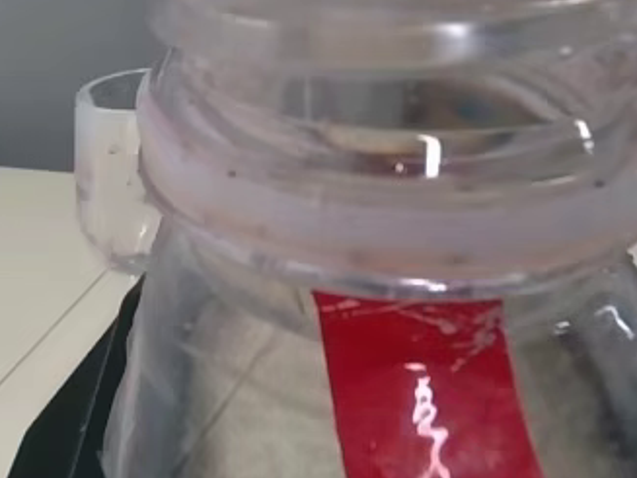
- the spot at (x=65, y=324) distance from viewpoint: 45 centimetres
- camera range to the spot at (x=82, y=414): 7 centimetres
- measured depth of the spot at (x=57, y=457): 7 centimetres
